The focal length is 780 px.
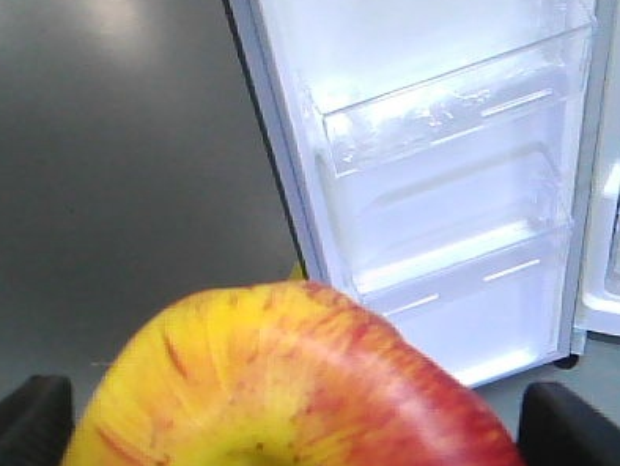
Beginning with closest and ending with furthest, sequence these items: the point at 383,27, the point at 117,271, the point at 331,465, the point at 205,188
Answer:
1. the point at 331,465
2. the point at 383,27
3. the point at 117,271
4. the point at 205,188

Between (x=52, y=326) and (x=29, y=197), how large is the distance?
44.4 centimetres

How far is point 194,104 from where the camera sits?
2.06m

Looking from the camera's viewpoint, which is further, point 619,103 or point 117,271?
point 117,271

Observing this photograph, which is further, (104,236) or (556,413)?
(104,236)

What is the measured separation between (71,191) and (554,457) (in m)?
1.93

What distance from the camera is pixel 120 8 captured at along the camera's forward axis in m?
2.47

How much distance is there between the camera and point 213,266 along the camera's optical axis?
5.451ft

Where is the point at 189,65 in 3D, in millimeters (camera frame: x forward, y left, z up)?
(2187, 339, 472)

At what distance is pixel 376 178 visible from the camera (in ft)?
2.89

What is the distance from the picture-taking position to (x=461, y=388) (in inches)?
4.37

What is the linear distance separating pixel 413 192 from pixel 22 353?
1.03m

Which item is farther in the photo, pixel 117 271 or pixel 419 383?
pixel 117 271

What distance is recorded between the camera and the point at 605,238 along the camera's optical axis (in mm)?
1182

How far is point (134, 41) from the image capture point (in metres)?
2.32

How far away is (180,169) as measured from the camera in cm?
189.7

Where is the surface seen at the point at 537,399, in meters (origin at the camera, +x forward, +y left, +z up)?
(0.110, -0.032, -0.023)

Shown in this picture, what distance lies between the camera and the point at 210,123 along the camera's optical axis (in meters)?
1.99

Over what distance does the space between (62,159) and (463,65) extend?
4.731ft

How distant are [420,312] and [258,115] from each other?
429mm

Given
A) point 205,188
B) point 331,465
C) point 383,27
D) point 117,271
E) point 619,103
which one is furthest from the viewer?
point 205,188

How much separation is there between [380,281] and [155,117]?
123.2cm

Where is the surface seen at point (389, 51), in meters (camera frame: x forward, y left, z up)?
(0.776, -0.079, 0.181)
